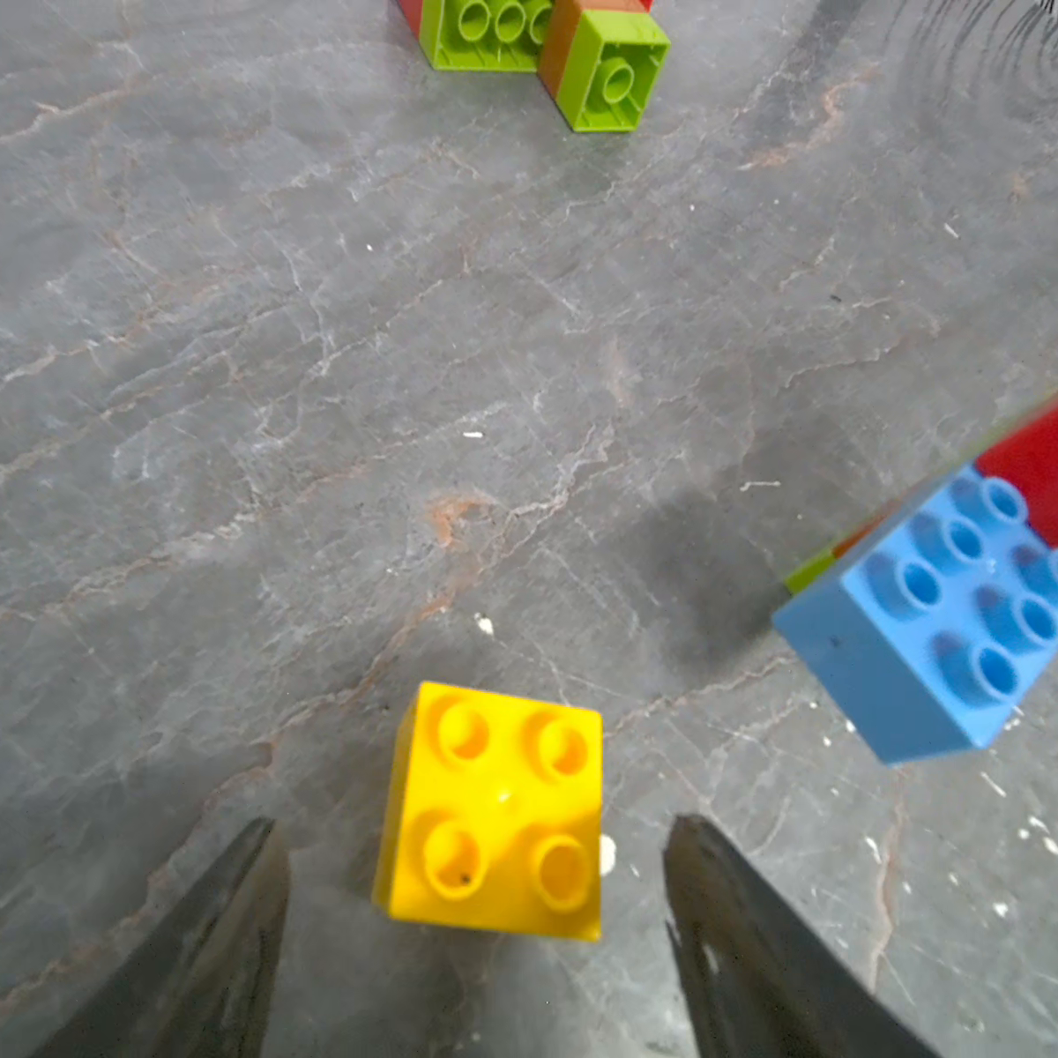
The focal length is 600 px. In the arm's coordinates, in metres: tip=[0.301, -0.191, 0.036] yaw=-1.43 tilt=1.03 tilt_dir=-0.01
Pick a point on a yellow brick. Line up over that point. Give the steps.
Yellow brick: at (497, 816)
Spot straight below the gripper: (476, 867)
Offset right in the picture ≈ 0.001 m
Offset up in the picture ≈ 0.006 m
Picture right, in the arm's axes = (cos(yaw), sin(yaw)) = (cos(-1.43), sin(-1.43)) = (0.140, -0.990)
Picture up, in the arm's axes = (-sin(yaw), cos(yaw)) = (0.990, 0.140)
Move = offset right × picture right + offset up × picture up = 0.001 × (0.140, -0.990) + 0.006 × (0.990, 0.140) = (0.006, 0.000) m
New position = tip + move = (0.301, -0.191) + (0.006, 0.000) = (0.307, -0.191) m
Distance to move = √(0.006² + 0.000²) = 0.006 m
Lined up to begin with (within 0.02 m)? 0.006 < 0.02, so yes
